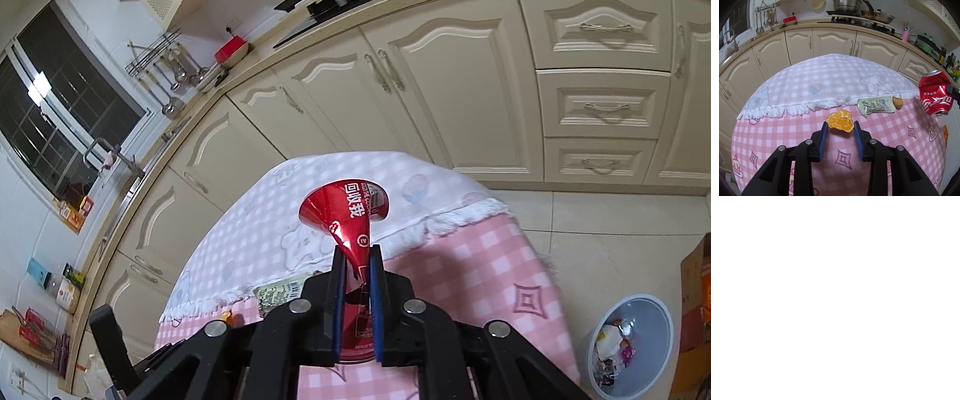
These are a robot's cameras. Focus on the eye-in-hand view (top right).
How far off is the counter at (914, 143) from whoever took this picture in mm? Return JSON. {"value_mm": 125}
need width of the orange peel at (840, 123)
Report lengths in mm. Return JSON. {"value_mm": 39}
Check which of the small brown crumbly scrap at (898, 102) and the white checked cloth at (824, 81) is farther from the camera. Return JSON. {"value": "white checked cloth"}
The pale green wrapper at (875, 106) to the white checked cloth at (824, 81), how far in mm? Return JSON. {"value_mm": 123}
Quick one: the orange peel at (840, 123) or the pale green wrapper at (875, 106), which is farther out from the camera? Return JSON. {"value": "pale green wrapper"}
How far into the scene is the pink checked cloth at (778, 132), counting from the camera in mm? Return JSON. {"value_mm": 124}
